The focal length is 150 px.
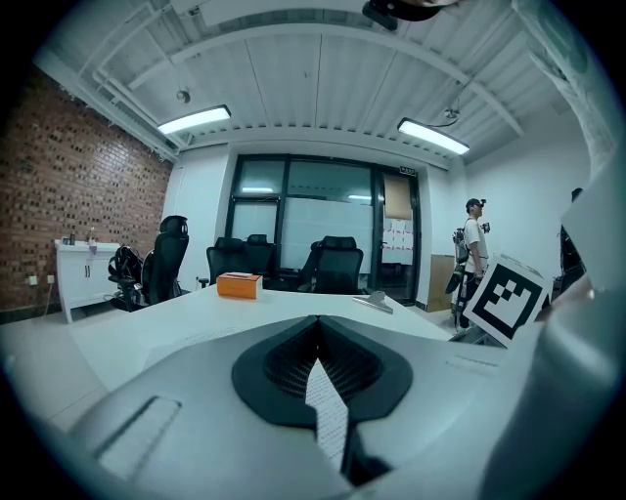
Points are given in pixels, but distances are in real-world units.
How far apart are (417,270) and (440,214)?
3.576 feet

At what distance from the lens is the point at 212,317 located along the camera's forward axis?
0.31 m

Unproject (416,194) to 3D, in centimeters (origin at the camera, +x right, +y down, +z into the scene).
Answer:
(195.9, -98.6, 244.7)

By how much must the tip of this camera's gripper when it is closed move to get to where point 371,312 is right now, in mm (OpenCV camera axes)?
(173, 162, 324)

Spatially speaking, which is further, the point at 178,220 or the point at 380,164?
the point at 380,164

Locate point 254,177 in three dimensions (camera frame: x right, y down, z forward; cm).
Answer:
(-106.1, -120.8, 235.8)

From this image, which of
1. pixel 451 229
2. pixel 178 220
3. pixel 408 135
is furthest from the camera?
pixel 451 229

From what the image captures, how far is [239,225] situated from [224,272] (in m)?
1.13

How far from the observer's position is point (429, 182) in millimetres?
2126

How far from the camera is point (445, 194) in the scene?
83.63 inches

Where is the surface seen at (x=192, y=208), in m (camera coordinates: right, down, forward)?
(-2.004, -0.607, 1.961)

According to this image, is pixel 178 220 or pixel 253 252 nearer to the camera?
pixel 178 220

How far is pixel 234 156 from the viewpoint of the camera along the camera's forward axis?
2.17 metres

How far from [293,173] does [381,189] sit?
1591 millimetres

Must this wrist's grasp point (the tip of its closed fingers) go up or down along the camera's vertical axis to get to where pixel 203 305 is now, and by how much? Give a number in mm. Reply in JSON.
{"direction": "down", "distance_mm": 126}

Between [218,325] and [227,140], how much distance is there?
2.85 meters

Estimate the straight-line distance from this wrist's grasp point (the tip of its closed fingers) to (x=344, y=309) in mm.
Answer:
396

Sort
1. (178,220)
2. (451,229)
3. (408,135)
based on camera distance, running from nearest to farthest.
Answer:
(178,220) < (408,135) < (451,229)

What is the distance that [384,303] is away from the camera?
50.9 centimetres

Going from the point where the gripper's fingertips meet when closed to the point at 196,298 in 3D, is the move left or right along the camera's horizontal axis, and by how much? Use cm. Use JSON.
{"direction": "left", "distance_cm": 40.4}

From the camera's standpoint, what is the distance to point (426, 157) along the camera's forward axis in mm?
2055

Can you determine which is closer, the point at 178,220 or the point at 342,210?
the point at 178,220

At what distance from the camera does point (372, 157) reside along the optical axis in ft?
7.40

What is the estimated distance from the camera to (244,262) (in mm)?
1623

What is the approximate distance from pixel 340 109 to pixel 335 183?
3.771 feet

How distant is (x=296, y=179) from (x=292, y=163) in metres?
0.32

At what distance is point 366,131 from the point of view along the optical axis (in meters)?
1.93
